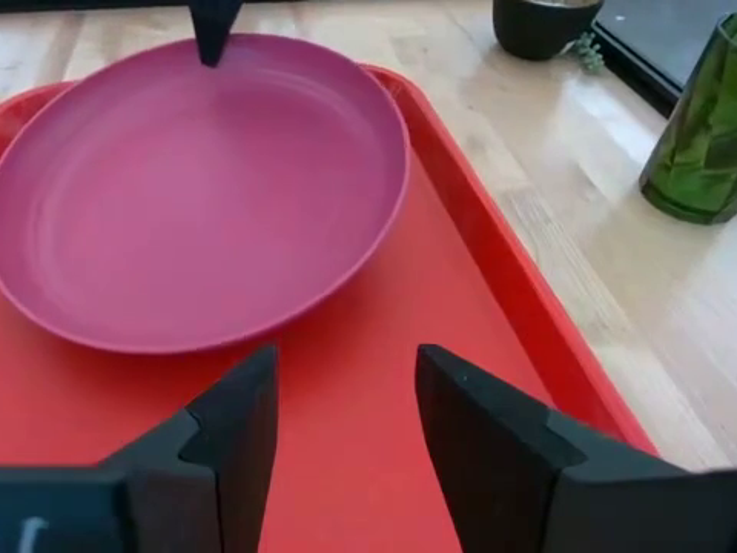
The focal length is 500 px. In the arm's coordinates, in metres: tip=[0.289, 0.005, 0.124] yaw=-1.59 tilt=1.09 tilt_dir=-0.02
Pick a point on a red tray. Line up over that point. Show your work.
Red tray: pixel (456, 332)
Going straight down, the gripper lands at: (322, 538)
Gap right in the image ~ 0.080 m
Gap up in the image ~ 0.107 m
Image right, in the arm's axes = (cos(yaw), sin(yaw)) = (cos(-1.59), sin(-1.59)) = (-0.019, -1.000)
Image up, in the arm's axes = (-sin(yaw), cos(yaw)) = (1.000, -0.019)
Move = gap right * image right + gap up * image up = 0.080 * (-0.019, -1.000) + 0.107 * (1.000, -0.019) = (0.105, -0.082) m
Target = tip + move = (0.289, 0.005) + (0.105, -0.082) = (0.394, -0.077) m
Length of the move = sqrt(0.105**2 + (-0.082)**2) = 0.133 m
Lined up before moving (within 0.02 m)? 0.133 >= 0.02, so no
